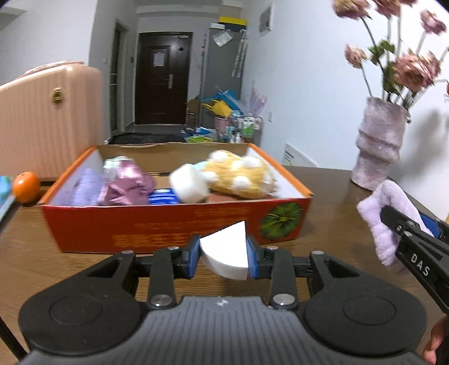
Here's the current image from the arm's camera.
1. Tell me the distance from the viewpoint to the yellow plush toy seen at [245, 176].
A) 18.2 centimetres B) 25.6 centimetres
B
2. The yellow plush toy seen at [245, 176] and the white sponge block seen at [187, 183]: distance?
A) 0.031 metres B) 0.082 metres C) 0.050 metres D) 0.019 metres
B
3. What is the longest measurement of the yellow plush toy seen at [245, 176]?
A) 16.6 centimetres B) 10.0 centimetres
B
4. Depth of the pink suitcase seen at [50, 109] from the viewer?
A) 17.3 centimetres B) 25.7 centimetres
B
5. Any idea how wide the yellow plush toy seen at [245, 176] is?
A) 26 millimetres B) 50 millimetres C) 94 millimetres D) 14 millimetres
B
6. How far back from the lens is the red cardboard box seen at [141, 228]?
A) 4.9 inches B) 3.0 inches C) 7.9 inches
C
